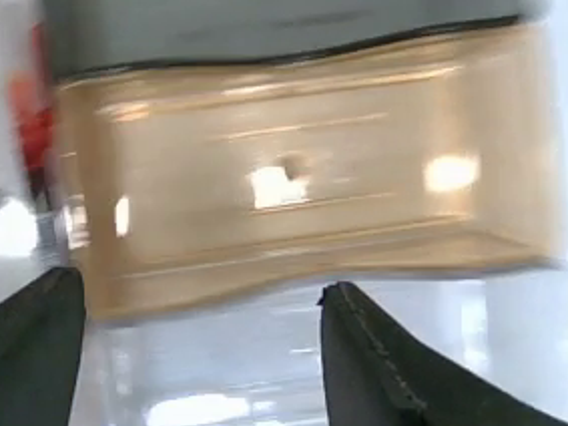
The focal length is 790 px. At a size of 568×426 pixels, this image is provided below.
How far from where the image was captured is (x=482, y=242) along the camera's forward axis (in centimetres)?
32.9

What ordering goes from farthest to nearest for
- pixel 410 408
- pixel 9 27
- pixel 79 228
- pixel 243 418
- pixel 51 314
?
1. pixel 243 418
2. pixel 9 27
3. pixel 79 228
4. pixel 51 314
5. pixel 410 408

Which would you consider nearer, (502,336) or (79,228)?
(79,228)

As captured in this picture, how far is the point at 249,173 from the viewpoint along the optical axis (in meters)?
0.32

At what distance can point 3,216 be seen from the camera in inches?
12.16

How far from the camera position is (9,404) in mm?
103

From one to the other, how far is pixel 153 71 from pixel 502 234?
16.4 centimetres

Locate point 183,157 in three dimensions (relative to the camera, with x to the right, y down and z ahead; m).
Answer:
(-0.041, -0.022, 0.317)

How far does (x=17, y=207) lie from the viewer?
30.9cm

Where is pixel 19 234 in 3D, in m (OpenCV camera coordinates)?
(-0.106, 0.008, 0.310)

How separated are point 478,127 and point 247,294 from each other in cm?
12.2

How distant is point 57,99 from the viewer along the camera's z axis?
25.0 centimetres

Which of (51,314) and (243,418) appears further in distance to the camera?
(243,418)

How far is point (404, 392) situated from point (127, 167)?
241mm

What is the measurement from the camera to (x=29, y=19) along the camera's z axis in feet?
1.00

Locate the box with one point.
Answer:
(199, 320)

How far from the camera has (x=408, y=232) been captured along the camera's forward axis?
1.084ft

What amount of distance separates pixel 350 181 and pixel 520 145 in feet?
0.24
